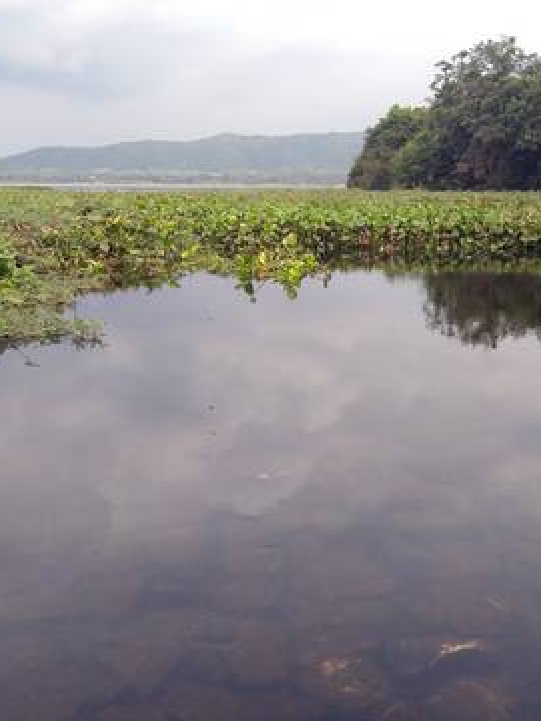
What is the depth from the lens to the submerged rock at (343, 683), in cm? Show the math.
Opposite edges: (310, 679), (382, 681)
Real span across the line of sight: about 31.4 cm
Span in pixels = sqrt((382 - 310)^2 + (681 - 679)^2) = 72 px
Focal length: about 860 px
Distance from the camera = focal length * real span / span in pixels = 860 * 31.4 / 72 = 375.1 cm
